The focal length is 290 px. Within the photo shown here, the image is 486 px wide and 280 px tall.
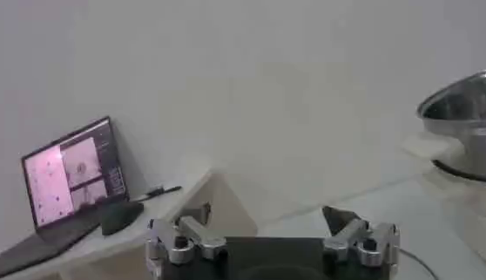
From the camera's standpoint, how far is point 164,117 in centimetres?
80.8

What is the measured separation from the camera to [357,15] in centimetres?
63.0

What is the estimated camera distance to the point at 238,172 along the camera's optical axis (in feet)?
2.594

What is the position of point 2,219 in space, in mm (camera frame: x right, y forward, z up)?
(-857, 1051, -282)

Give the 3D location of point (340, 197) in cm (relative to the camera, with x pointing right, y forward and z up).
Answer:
(25.6, 73.9, -14.9)

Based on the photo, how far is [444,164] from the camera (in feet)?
1.211

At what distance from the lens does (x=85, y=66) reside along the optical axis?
833 mm

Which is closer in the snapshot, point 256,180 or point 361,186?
point 361,186

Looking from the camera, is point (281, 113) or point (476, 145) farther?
point (281, 113)

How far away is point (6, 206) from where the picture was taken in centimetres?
103.2

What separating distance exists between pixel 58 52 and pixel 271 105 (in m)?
0.642

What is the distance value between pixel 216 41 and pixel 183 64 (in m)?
0.109

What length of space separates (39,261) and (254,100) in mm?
566

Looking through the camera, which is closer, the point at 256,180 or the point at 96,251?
the point at 96,251

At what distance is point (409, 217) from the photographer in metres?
0.548

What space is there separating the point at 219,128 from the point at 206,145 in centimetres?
6.4

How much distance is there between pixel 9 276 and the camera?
0.582m

